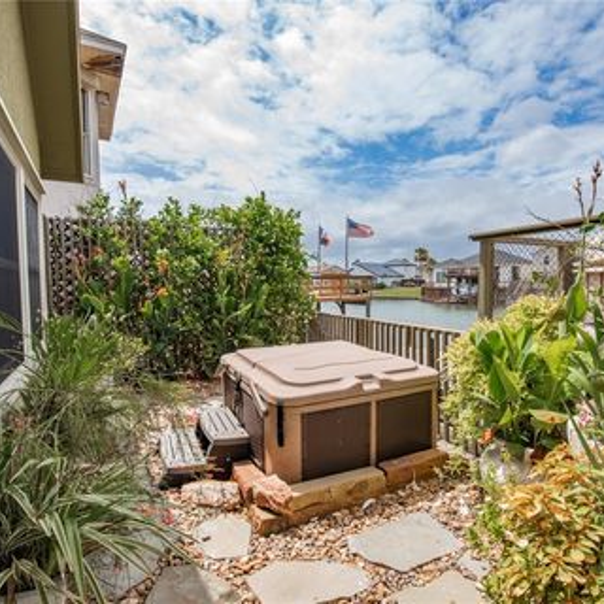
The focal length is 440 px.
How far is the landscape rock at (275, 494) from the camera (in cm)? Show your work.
Opposite edges: (251, 493), (294, 493)
Actual size ≈ 26.8 cm
Size in the image = 294 - 251 = 43 px
Depth = focal length × actual size / size in the image = 440 × 26.8 / 43 = 274.2 cm
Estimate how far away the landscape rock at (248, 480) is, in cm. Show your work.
Opposite edges: (248, 460), (248, 503)
Actual size ≈ 30.0 cm
Size in the image = 503 - 460 = 43 px
Depth = focal length × actual size / size in the image = 440 × 30.0 / 43 = 307.0 cm
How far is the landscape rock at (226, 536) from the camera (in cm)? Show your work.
Opposite edges: (194, 536), (251, 536)
Actual size ≈ 34.4 cm
Size in the image = 251 - 194 = 57 px
Depth = focal length × actual size / size in the image = 440 × 34.4 / 57 = 265.5 cm
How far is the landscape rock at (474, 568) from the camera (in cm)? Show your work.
Opposite edges: (458, 559), (486, 573)
Actual size ≈ 16.9 cm
Size in the image = √((486 - 458)² + (573 - 559)²) = 31 px
Depth = focal length × actual size / size in the image = 440 × 16.9 / 31 = 239.9 cm
